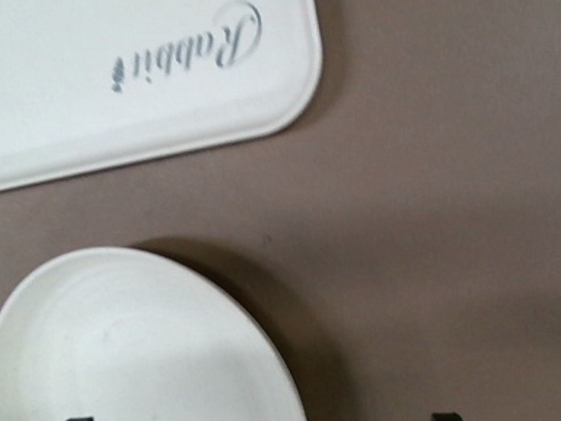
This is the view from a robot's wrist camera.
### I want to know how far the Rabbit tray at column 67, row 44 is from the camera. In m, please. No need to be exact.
About 0.30 meters.

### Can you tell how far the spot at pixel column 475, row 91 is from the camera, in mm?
About 229 millimeters.

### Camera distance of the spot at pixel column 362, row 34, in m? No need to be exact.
About 0.24 meters.

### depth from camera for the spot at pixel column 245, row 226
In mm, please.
About 277 millimeters.

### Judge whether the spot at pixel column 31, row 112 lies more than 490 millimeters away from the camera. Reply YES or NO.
NO.

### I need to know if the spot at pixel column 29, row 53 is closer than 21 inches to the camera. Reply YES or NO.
YES.

